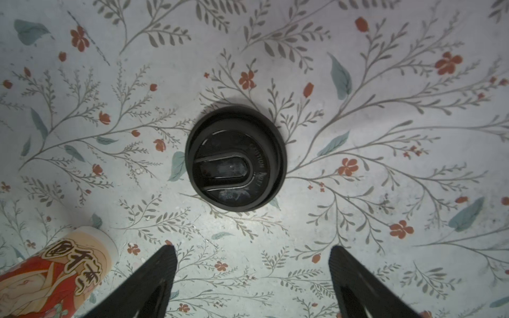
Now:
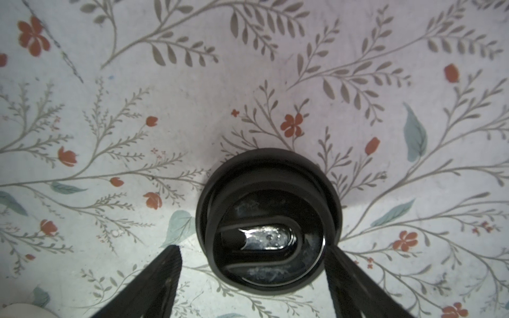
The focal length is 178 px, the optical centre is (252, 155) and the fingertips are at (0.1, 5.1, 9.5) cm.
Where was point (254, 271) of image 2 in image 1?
[224, 192]
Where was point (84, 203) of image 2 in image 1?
[117, 150]
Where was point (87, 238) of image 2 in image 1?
[121, 176]
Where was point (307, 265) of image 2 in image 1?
[261, 188]
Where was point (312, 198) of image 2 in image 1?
[254, 135]
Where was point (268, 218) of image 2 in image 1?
[228, 152]
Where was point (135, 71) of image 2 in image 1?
[140, 53]
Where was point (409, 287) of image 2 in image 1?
[358, 207]
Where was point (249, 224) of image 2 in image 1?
[214, 156]
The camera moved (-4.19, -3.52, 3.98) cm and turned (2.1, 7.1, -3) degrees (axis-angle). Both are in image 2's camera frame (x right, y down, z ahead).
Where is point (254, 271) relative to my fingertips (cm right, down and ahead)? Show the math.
Match in image 1: (224, 192)
Lens distortion: small
With the camera's turn undone = (224, 192) rotated by (-2.1, -7.1, 3) degrees = (198, 198)
Disparity in y = 198 - 271 = -73 px
Pixels from centre = 198 - 155 = 43 px
Depth = (focal length · move down - pixels from centre · move ahead) / disparity = (178 · (-3.52) - 43 · 3.98) / (-73) = (-626.56 - 171.14) / (-73) = -797.7 / (-73) = 10.9 cm
Right of the camera ≈ 0.1 cm
Down from the camera ≈ 6.6 cm
Offset = (right, down, depth) - fingertips = (0.1, 6.6, 10.9) - (0.1, 5.1, 9.5) = (0.0, 1.5, 1.4) cm
Between the fingers? no
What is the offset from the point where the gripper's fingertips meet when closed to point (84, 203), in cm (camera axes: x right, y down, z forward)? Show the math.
Match in image 1: (117, 150)
Lens distortion: small
With the camera's turn undone = (117, 150) rotated by (-2.1, -7.1, 3) degrees = (79, 148)
Disparity in y = 148 - 203 = -55 px
Pixels from centre = 148 - 155 = -7 px
Depth = (focal length · move down - pixels from centre · move ahead) / disparity = (178 · (-3.52) - (-7) · 3.98) / (-55) = (-626.56 - (-27.86)) / (-55) = -598.7 / (-55) = 10.9 cm
Right of the camera = (x - centre x) · depth / focal length = (84 - 252) · 10.9 / 178 = -10.3 cm
Down from the camera = (y - centre y) · depth / focal length = (203 - 155) · 10.9 / 178 = 2.9 cm
Offset = (right, down, depth) - fingertips = (-10.3, 2.9, 10.9) - (0.1, 5.1, 9.5) = (-10.4, -2.2, 1.4) cm
Between the fingers? no
